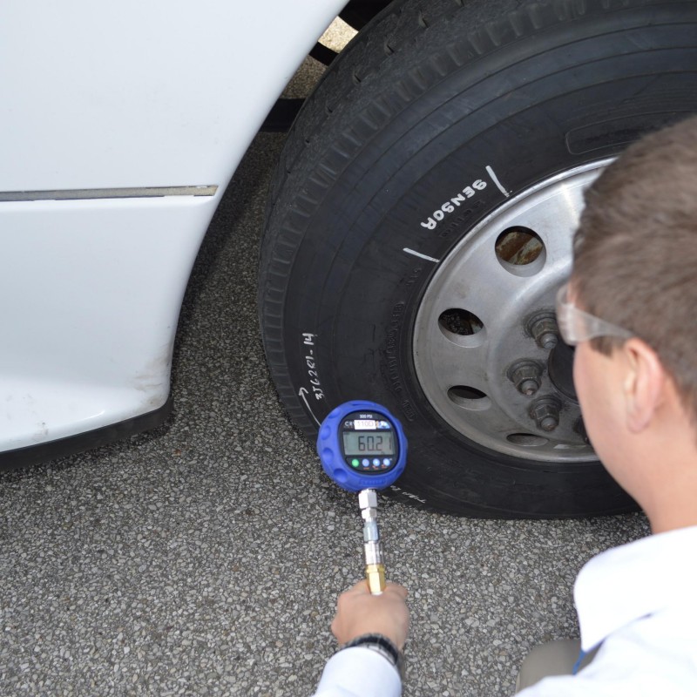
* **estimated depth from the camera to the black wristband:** 4.9 feet.
